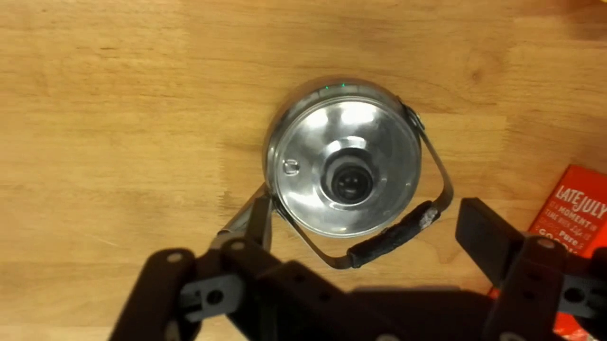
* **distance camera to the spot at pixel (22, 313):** 349 mm
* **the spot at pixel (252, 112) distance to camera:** 289 mm
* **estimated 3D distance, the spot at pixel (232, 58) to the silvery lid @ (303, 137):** 105 mm
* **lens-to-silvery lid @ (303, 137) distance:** 215 mm
